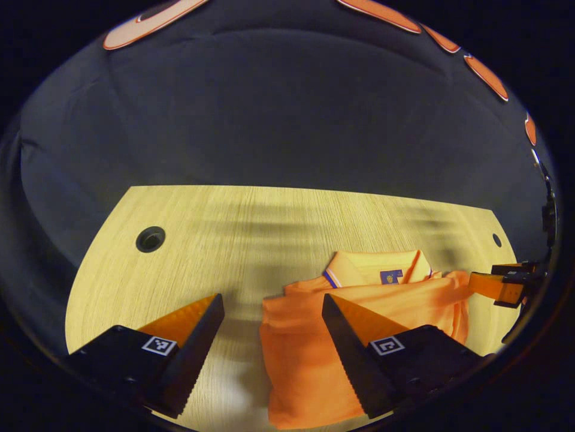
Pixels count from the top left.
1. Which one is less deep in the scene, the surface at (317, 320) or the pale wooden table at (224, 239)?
It looks like the surface at (317, 320) is nearer.
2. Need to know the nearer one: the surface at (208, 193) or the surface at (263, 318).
The surface at (263, 318) is closer.
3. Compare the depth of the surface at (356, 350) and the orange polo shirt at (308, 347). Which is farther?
The orange polo shirt at (308, 347), it's more distant.
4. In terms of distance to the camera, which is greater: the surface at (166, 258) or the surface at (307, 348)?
That's the surface at (166, 258).
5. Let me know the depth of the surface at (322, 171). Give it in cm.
34.0 centimetres, roughly.
